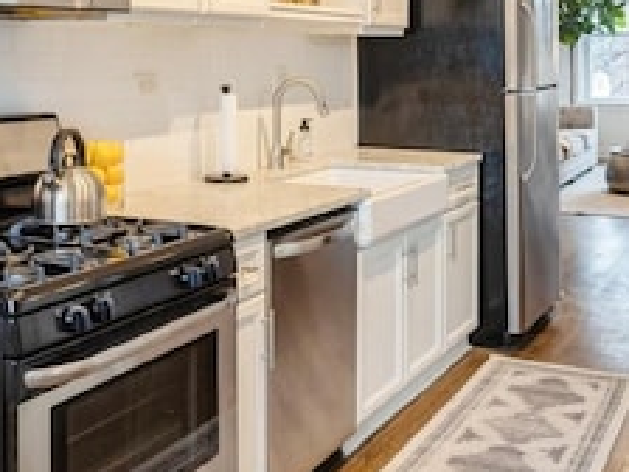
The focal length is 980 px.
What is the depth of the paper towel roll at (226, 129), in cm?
348.0
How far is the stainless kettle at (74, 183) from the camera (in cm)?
245.9
